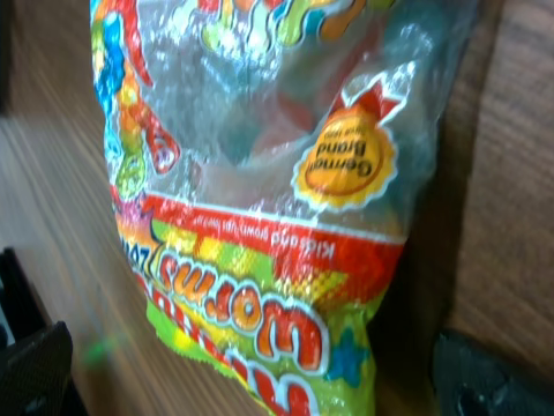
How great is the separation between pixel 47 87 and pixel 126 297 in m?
0.152

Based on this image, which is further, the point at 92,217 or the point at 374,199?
the point at 92,217

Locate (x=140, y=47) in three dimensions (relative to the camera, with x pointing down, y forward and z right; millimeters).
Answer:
(-48, 110, -41)

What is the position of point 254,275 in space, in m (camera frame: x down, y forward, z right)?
(0.017, 0.094, -0.006)

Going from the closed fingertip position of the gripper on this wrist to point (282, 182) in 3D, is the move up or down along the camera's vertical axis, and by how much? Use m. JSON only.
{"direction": "up", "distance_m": 0.041}

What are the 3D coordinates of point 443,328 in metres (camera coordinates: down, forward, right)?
(0.031, 0.099, 0.043)

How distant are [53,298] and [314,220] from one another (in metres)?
0.307

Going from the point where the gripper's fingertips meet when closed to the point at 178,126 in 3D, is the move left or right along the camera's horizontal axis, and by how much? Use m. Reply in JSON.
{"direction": "left", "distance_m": 0.026}

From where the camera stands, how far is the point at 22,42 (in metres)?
0.257

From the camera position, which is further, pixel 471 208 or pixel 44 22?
pixel 44 22

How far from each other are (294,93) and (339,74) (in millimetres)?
11

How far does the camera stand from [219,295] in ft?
0.338

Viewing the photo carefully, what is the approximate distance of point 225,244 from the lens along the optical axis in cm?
10.4

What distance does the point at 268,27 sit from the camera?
83 mm

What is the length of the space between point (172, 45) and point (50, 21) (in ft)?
0.586

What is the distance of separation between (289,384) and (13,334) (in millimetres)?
338

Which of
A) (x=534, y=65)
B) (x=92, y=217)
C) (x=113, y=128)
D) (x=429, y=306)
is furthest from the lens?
(x=92, y=217)

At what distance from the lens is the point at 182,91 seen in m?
0.110

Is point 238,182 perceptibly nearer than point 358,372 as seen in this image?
No

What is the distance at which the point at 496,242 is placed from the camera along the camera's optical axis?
8.8 cm

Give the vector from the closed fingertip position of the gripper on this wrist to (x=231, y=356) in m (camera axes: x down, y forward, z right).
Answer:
(0.006, 0.007, -0.006)

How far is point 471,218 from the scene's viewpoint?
91 millimetres

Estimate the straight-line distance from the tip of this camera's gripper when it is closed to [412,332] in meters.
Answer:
0.045

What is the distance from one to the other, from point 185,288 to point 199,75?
63mm

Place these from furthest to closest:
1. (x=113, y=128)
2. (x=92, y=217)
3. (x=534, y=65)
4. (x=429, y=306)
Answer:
(x=92, y=217) > (x=113, y=128) > (x=429, y=306) > (x=534, y=65)

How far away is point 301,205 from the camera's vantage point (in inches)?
3.37

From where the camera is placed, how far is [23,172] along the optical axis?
11.98 inches
